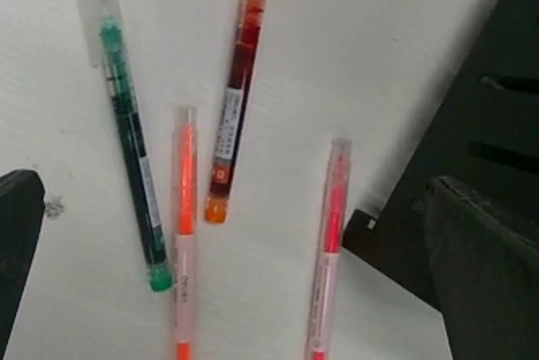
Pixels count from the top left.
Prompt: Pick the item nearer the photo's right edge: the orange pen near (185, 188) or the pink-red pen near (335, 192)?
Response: the pink-red pen

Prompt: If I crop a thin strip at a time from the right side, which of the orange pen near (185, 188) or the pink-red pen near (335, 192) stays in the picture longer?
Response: the orange pen

